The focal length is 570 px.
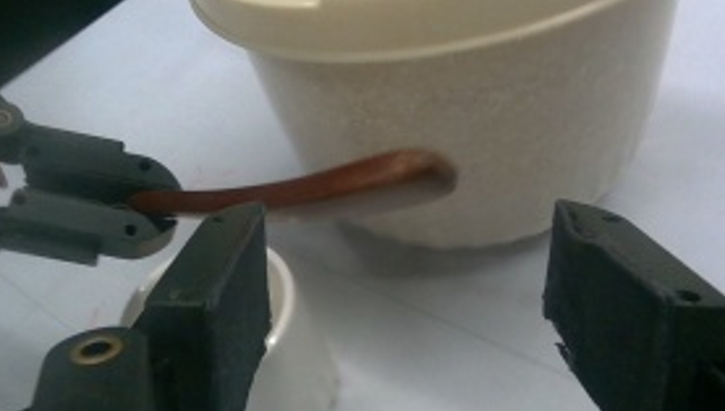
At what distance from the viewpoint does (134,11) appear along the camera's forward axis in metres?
0.530

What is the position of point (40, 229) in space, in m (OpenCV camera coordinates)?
(-0.082, 0.006, 0.143)

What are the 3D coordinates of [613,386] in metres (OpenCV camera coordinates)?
(0.036, 0.026, 0.082)

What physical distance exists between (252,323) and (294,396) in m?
0.119

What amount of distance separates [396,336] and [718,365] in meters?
0.184

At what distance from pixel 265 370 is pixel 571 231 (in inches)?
4.69

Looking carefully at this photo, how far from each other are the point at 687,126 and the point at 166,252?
11.18 inches

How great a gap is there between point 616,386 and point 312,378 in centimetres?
14.2

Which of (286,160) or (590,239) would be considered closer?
(590,239)

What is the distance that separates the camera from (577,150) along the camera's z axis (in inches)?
8.27

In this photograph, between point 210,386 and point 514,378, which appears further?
point 514,378

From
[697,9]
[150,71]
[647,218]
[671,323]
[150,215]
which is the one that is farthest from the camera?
[150,71]

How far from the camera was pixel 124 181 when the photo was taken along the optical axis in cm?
16.1

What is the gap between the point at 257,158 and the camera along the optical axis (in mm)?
351

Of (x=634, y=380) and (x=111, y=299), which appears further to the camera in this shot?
(x=111, y=299)

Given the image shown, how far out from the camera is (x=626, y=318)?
78mm

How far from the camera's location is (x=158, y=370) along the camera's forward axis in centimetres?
7.1

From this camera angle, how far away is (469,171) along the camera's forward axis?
0.206 metres

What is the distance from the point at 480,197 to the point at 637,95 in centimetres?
6.9

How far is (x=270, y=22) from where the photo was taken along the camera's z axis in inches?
6.58

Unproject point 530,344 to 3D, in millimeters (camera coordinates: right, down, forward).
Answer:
(68, 57, 233)

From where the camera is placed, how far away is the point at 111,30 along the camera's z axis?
1.694ft

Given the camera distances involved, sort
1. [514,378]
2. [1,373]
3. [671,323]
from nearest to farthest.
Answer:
[671,323] < [514,378] < [1,373]
